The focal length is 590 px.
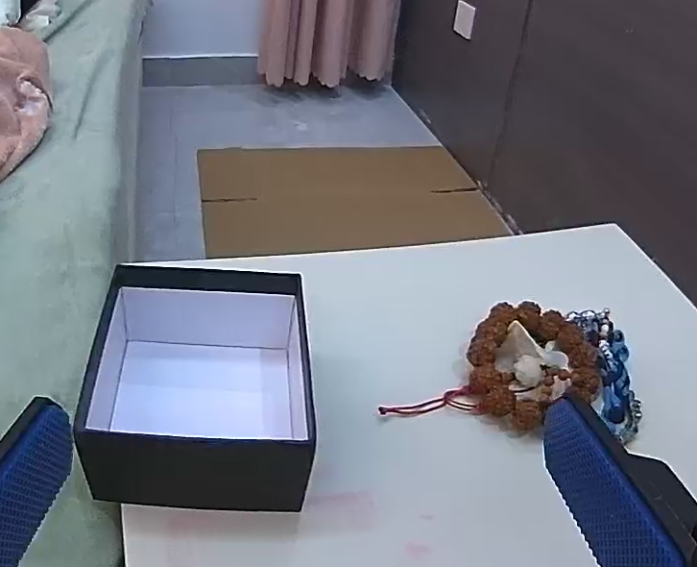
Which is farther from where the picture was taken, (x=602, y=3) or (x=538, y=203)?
(x=538, y=203)

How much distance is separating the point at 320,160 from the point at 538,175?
22.13 inches

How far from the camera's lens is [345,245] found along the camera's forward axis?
1.226m

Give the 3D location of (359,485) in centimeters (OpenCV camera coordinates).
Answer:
(0.7, 10.7, 30.0)

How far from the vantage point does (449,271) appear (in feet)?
1.487

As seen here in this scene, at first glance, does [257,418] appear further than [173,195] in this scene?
No

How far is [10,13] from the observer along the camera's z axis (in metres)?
0.687

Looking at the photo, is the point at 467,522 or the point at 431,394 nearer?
the point at 467,522

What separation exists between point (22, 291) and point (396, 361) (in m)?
0.262

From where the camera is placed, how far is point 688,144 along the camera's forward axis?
2.679 ft

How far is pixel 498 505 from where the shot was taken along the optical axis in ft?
0.978

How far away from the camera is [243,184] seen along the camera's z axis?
1369 mm

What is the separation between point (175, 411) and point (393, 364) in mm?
138

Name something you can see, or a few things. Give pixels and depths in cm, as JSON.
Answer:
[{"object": "bed", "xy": [56, 244], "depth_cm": 41.8}, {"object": "black box", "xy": [200, 379], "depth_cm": 33.7}]

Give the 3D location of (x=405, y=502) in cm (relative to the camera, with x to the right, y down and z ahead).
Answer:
(3.1, 11.5, 29.5)

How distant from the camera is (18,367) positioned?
322 mm

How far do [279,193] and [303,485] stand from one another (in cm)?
113.8

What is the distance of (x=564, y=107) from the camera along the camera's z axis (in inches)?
43.78
